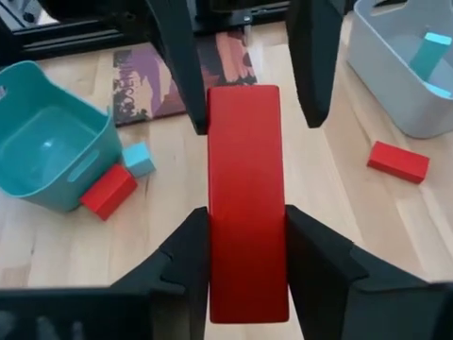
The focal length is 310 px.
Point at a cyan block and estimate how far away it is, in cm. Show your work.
Pixel: (432, 49)
Edge pixels: (418, 48), (439, 60)
Size in pixels = sqrt((439 - 418)**2 + (60 - 48)**2) = 24 px
True size ~ 3.0 cm
Depth = focal length * true size / size in pixels = 310 * 3.0 / 24 = 38.8 cm
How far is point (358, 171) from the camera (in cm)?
36.9
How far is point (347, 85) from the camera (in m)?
0.438
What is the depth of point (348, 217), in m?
0.342
